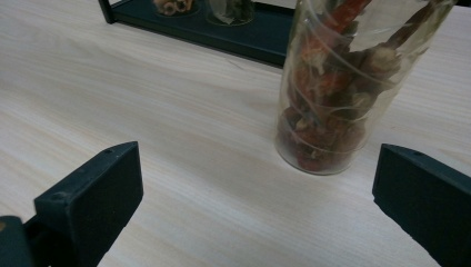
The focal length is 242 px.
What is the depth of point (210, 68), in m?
0.267
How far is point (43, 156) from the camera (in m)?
0.189
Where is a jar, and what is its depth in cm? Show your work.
Position in the image: (344, 88)
Edges: (293, 28), (394, 97)
Size in pixels = sqrt((394 - 293)^2 + (97 - 28)^2) = 122 px
Physical size ≈ 6.8 cm
Depth = focal length * physical size / size in pixels = 242 * 6.8 / 122 = 13.5 cm
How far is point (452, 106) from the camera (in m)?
0.224
